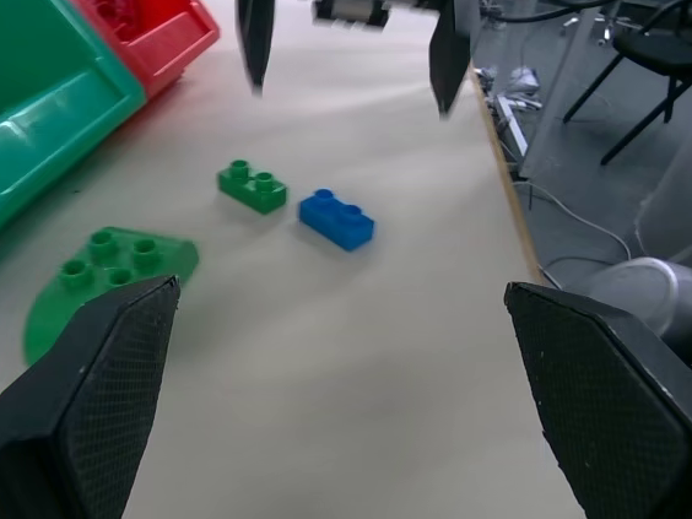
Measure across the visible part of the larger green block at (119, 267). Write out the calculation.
Actual span ≈ 5.2 cm
Endpoints: (28, 317), (175, 238)
Span in pixels = √((175 − 28)² + (317 − 238)²) = 167 px
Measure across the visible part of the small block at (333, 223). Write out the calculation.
Actual span ≈ 1.6 cm
Endpoints: (326, 236), (346, 204)
Span in pixels = √((346 − 326)² + (236 − 204)²) = 38 px
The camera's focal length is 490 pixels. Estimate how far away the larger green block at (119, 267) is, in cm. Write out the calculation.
Depth = focal length × actual span ÷ span in pixels = 490 × 5.2 ÷ 167 = 15.3 cm
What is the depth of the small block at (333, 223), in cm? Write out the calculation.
Depth = focal length × actual span ÷ span in pixels = 490 × 1.6 ÷ 38 = 20.6 cm
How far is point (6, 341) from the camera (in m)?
0.154
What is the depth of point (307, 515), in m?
0.113
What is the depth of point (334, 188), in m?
0.235
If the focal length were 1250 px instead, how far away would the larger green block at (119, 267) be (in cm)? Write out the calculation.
Depth = focal length × actual span ÷ span in pixels = 1250 × 5.2 ÷ 167 = 38.9 cm
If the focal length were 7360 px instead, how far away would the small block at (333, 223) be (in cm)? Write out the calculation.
Depth = focal length × actual span ÷ span in pixels = 7360 × 1.6 ÷ 38 = 309.9 cm
